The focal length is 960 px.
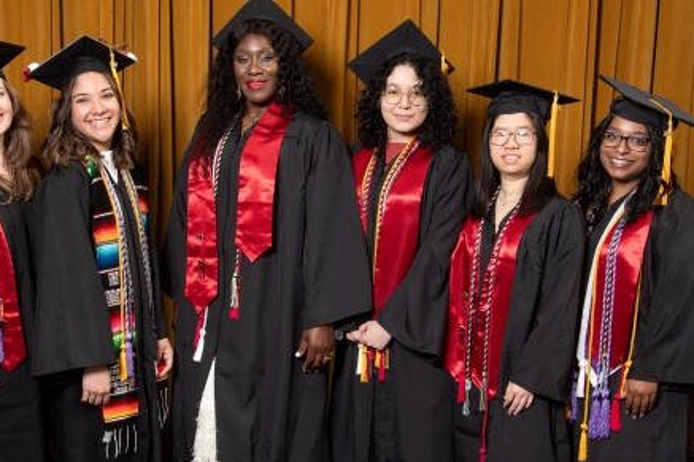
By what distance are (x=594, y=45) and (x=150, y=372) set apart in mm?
2244

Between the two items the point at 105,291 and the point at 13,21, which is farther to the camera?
the point at 13,21

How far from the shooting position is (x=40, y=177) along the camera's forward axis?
2919 millimetres

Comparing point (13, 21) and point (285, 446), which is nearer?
point (285, 446)

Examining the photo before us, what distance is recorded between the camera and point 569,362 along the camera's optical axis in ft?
8.91

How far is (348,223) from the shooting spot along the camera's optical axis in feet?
9.52

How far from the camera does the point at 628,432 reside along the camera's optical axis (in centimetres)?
275

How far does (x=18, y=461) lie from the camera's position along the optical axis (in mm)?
2806

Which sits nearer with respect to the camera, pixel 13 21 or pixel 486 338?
pixel 486 338

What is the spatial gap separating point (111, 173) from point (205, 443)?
0.88 m

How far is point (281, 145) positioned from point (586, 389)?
113cm

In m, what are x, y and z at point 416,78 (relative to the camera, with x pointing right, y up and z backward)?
(0.21, 0.46, -2.98)

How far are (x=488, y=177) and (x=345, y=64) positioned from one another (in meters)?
1.16

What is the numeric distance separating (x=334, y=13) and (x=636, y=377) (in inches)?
73.5

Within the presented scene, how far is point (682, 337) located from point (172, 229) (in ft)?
5.03

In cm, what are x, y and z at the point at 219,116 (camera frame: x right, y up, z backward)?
(-40, 36, -303)

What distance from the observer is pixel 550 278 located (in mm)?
2713

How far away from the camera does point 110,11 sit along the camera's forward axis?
12.2 feet

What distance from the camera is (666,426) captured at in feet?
9.01

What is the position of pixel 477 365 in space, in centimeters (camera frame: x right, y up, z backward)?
(37, -39, -282)

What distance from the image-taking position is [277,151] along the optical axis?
2902mm
